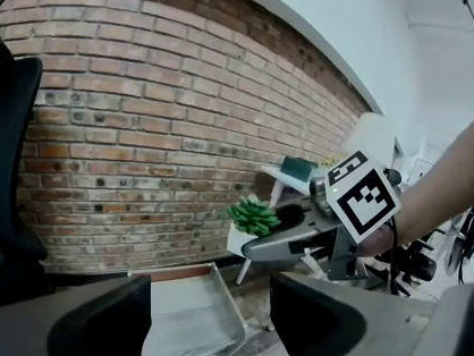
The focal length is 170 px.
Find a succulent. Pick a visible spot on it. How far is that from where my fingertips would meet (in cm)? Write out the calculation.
Where the fingertips would meet: at (225, 269), depth ≈ 11.0 cm
Succulent: at (252, 214), depth ≈ 22.2 cm
Ahead = object depth − fingertip depth = 22.2 − 11.0 = 11.2 cm
Right of the fingertips ≈ 4.2 cm
Down from the fingertips ≈ -2.1 cm
Total distance = √(ahead² + right² + down²) = √(11.2² + 4.2² + (-2.1)²) = 12.1 cm
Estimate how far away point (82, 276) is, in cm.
71.8
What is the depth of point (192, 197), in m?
0.812
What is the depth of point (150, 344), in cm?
37.3
